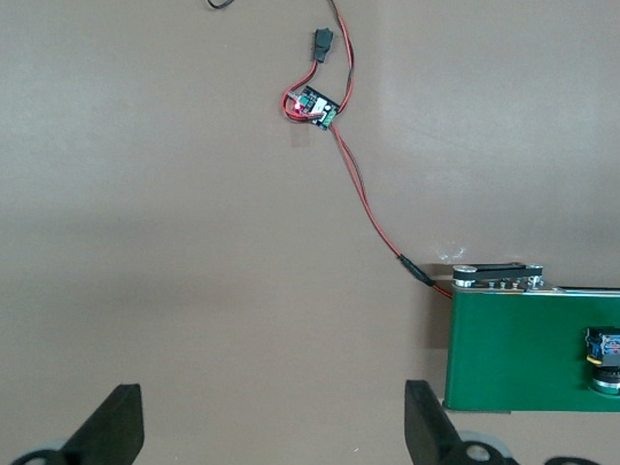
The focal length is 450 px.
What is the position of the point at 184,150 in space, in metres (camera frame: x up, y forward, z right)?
(0.102, 0.551, -0.157)

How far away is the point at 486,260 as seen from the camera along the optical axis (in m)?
0.591

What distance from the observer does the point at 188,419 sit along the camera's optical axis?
60.8cm

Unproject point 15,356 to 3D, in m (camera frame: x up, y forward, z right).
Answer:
(-0.164, 0.583, -0.391)

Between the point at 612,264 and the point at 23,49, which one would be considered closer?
the point at 23,49

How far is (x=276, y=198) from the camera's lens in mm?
566

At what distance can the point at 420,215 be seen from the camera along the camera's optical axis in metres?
0.577

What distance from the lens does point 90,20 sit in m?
0.522

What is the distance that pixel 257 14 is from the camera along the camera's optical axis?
52.9cm

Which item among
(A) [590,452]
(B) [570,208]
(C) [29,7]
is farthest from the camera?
(A) [590,452]

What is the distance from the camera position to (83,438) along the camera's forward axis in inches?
4.55

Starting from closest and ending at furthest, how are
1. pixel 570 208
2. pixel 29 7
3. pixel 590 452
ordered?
pixel 29 7
pixel 570 208
pixel 590 452

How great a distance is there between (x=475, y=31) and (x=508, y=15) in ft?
0.144

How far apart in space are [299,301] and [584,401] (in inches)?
14.69

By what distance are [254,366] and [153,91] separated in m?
0.378

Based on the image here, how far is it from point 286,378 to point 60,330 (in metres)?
0.306

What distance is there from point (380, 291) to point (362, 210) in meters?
0.110

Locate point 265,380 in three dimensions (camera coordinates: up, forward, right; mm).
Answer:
(-200, 604, -60)

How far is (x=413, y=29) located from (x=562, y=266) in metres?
0.367

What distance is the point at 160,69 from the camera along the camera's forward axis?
1.754 feet

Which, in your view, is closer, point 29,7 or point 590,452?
point 29,7

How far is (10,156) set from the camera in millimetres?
543
